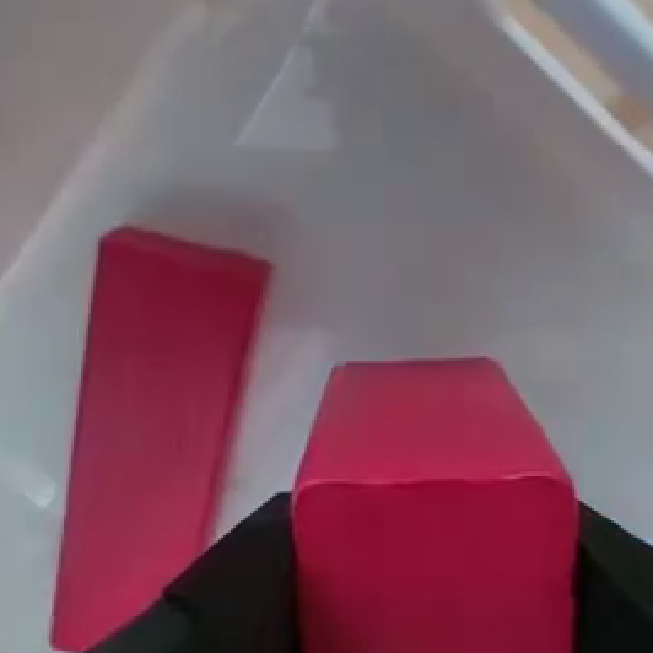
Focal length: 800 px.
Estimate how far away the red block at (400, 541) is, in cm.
8.3
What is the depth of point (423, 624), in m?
0.084
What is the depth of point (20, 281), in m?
0.160
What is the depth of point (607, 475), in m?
0.167
